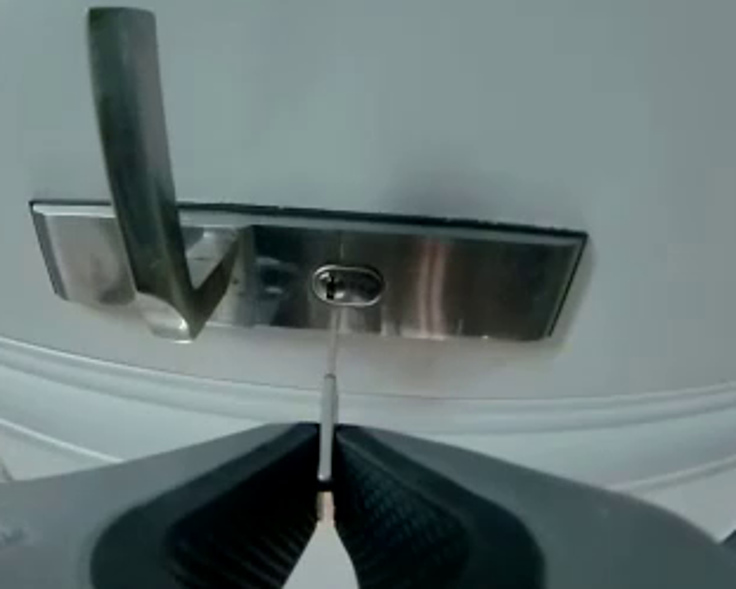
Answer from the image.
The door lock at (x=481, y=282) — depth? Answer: 0.17 metres
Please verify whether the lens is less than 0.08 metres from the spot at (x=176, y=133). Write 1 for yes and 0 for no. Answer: 0
